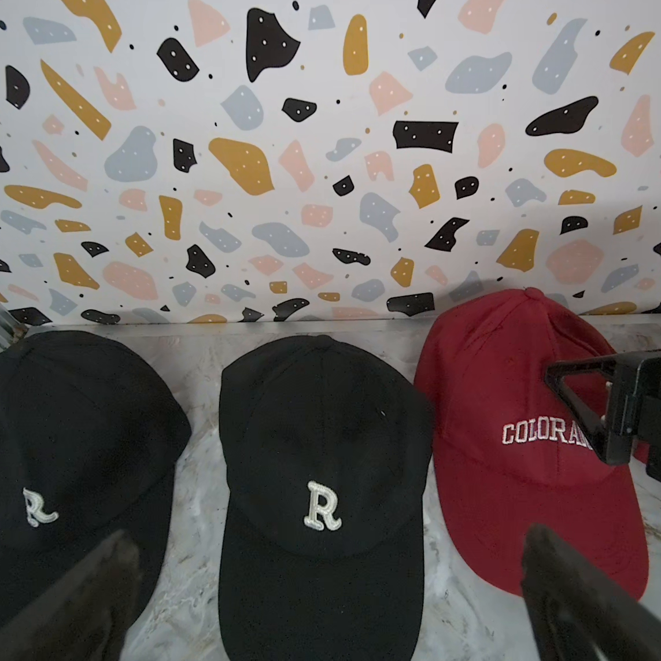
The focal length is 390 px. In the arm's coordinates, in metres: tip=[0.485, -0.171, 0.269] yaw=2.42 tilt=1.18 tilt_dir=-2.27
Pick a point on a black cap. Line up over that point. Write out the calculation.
Black cap: at (319, 435)
Where the gripper would land: (346, 638)
Offset right in the image ≈ -0.014 m
Offset up in the image ≈ 0.106 m
Image right, in the arm's axes = (cos(yaw), sin(yaw)) = (cos(2.42), sin(2.42)) = (-0.751, 0.661)
Image up, in the arm's axes = (-sin(yaw), cos(yaw)) = (-0.661, -0.751)
Move = offset right × image right + offset up × image up = -0.014 × (-0.751, 0.661) + 0.106 × (-0.661, -0.751) = (-0.060, -0.089) m
New position = tip + move = (0.485, -0.171) + (-0.060, -0.089) = (0.425, -0.260) m
Distance to move = √((-0.060)² + (-0.089)²) = 0.107 m
Lined up to begin with (within 0.02 m)? 0.107 ≥ 0.02, so no
